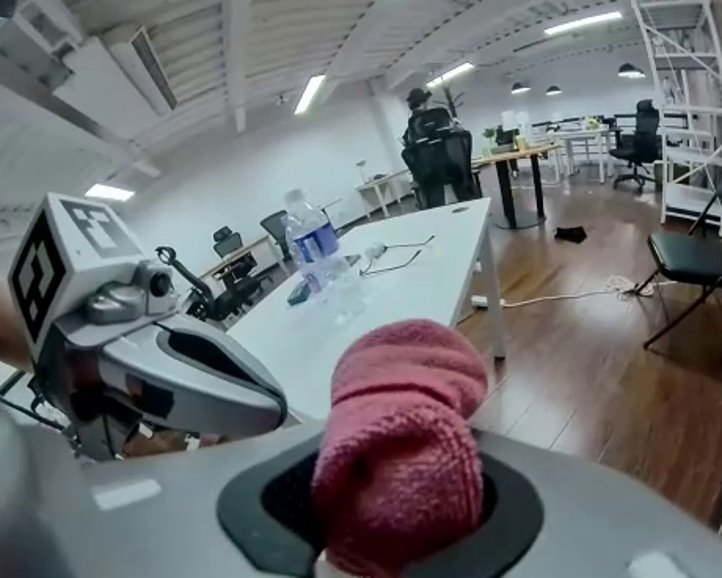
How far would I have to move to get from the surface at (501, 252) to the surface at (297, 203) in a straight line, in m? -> approx. 1.945 m
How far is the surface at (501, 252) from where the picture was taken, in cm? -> approx. 179.8 cm
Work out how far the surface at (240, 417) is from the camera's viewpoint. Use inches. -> approx. 4.4 in
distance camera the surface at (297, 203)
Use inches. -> approx. 13.6 in
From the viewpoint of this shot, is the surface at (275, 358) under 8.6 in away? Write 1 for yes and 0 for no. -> 0
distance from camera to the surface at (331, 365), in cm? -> approx. 33.4 cm
